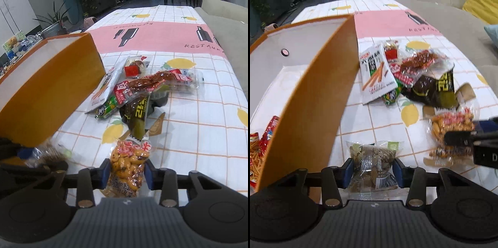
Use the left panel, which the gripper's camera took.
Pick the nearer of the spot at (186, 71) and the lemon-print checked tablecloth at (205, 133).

The lemon-print checked tablecloth at (205, 133)

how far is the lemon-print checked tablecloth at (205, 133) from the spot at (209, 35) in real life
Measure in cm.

Approximately 38.8 centimetres

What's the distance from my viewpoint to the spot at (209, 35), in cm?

Approximately 34.4 centimetres

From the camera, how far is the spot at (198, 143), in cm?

Approximately 18.0 centimetres

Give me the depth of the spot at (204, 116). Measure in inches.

Approximately 7.9 inches

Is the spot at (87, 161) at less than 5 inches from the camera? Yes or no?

No

